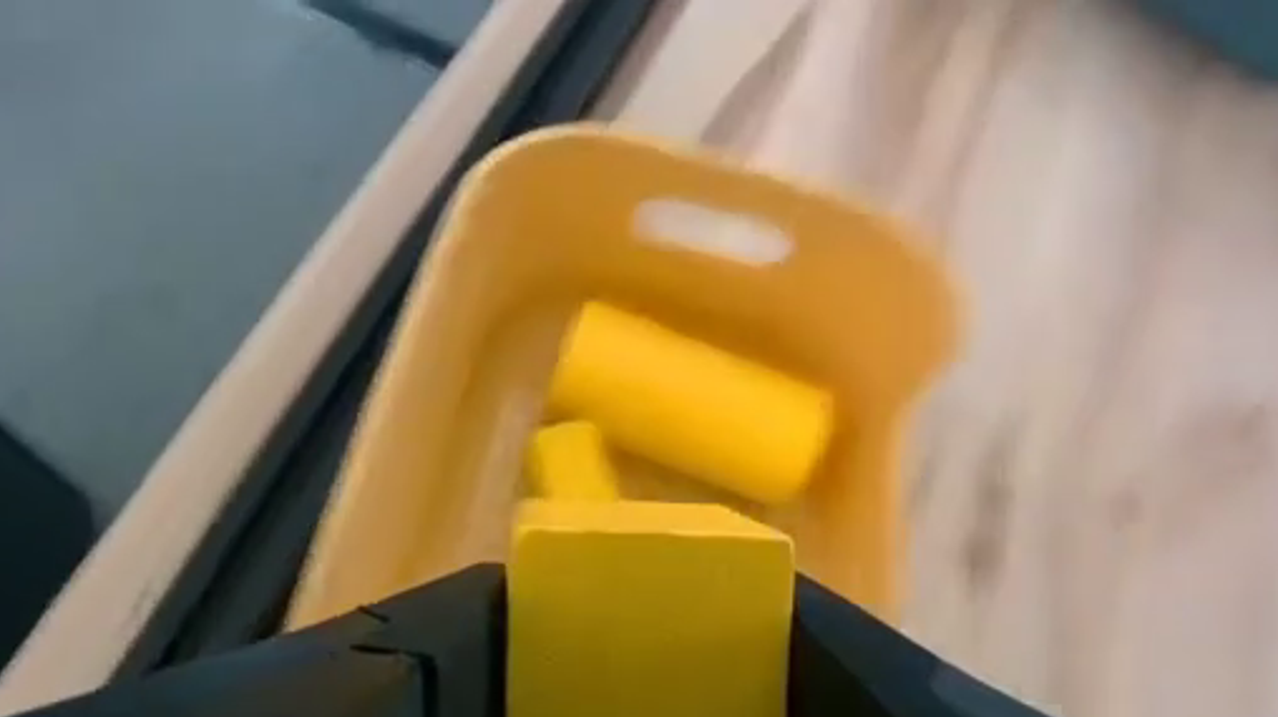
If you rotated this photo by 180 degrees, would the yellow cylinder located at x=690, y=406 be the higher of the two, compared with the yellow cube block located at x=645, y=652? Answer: No
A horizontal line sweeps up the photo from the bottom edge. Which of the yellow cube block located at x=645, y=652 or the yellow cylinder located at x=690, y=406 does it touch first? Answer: The yellow cube block
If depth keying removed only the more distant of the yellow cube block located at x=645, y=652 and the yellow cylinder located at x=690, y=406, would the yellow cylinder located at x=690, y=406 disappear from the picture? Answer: Yes
